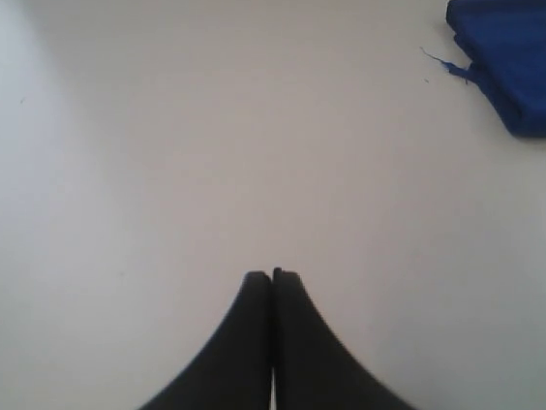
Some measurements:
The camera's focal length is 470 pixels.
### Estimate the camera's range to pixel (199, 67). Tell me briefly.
Roughly 443 mm.

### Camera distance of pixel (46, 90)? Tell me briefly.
Close to 438 mm.

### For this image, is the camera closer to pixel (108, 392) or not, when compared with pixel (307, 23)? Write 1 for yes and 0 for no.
1

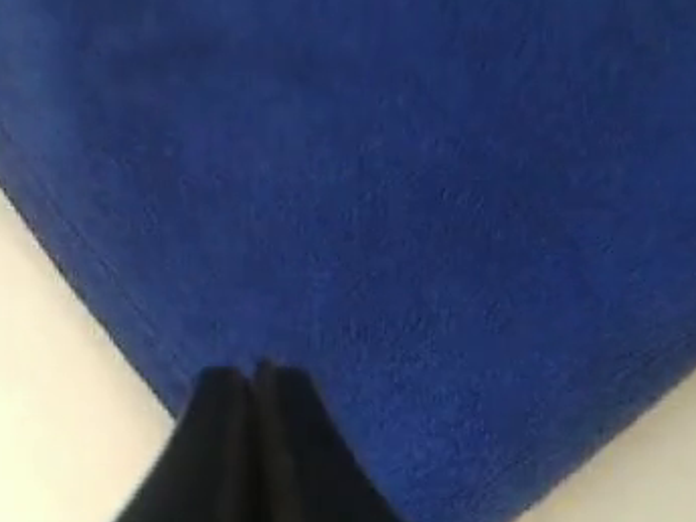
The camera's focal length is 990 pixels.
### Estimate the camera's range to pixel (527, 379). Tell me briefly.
Roughly 179 mm.

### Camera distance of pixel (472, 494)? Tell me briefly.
Close to 178 mm.

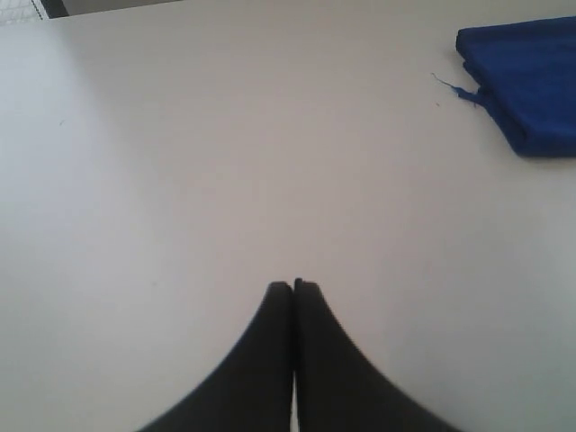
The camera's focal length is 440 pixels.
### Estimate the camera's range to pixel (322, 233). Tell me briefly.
Roughly 294 mm.

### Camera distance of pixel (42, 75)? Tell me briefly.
Close to 528 mm.

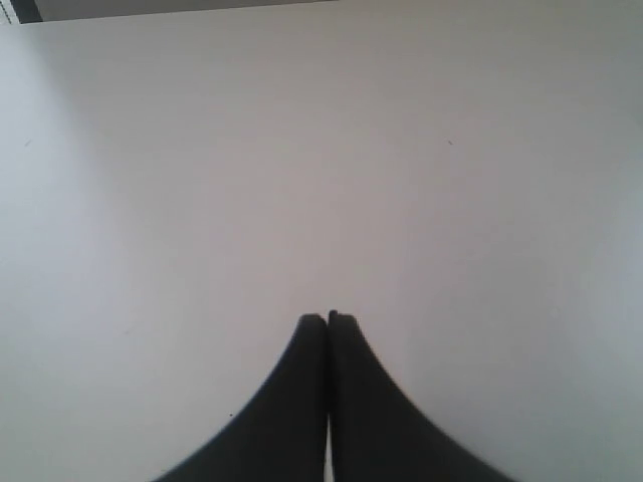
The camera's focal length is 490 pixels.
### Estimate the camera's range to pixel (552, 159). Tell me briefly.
Roughly 384 mm.

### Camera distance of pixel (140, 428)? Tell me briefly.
Close to 237 mm.

